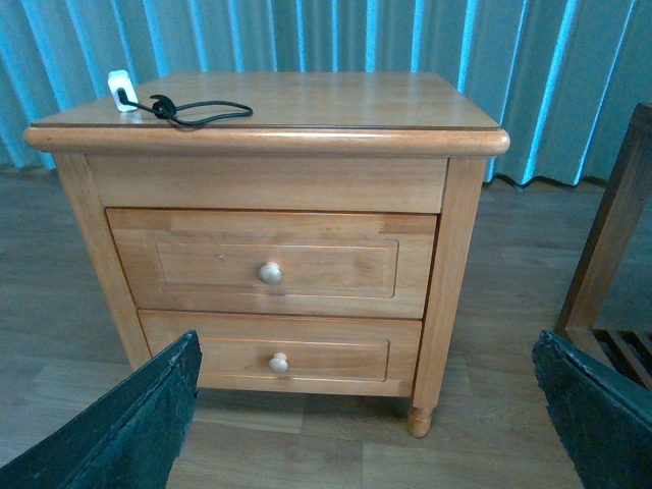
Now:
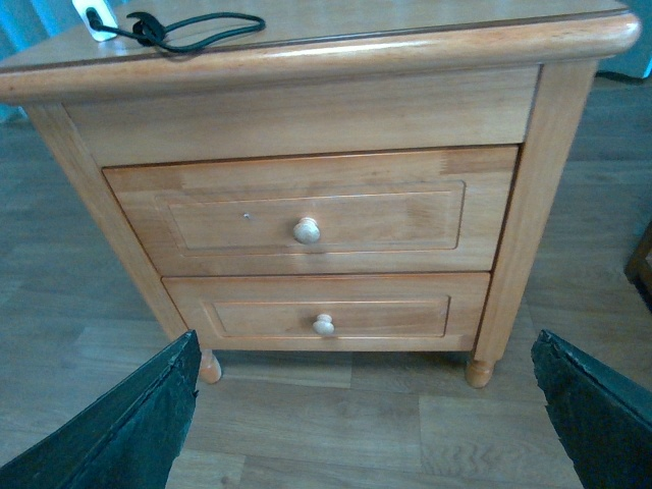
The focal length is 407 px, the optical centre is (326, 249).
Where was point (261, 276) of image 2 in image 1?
[227, 313]
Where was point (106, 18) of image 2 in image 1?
[131, 96]
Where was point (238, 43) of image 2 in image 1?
[231, 123]
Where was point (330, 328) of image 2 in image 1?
[284, 366]
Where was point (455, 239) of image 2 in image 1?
[392, 289]
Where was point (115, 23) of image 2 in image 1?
[137, 100]
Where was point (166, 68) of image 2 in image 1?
[175, 135]
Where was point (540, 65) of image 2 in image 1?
[447, 158]
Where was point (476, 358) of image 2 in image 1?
[414, 404]
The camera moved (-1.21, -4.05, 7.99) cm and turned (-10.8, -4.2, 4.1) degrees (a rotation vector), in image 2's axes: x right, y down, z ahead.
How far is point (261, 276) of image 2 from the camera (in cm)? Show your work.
Match in image 1: (227, 313)
Lens distortion: small
Corrected for the turn = (227, 313) rotated by (10.8, 4.2, -4.1) degrees = (261, 241)
Shift in y = 241 − 276 = -35 px
Pixels from centre = 241 − 249 = -8 px
Depth = (focal length × move down − pixels from centre × move ahead) ÷ shift = (407 × (-4.05) − (-8) × 7.99) ÷ (-35) = (-1648.35 − (-63.92)) ÷ (-35) = -1584.43 ÷ (-35) = 45.3 cm
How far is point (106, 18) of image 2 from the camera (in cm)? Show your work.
Match in image 1: (131, 96)
Lens distortion: small
Corrected for the turn = (131, 96) rotated by (10.8, 4.2, -4.1) degrees = (137, 23)
Shift in x = 137 − 106 = 31 px
Pixels from centre = 137 − 326 = -189 px
Depth = (focal length × move right − pixels from centre × move ahead) ÷ shift = (407 × (-1.21) − (-189) × 7.99) ÷ 31 = (-492.47 − (-1510.11)) ÷ 31 = 1017.64 ÷ 31 = 32.8 cm
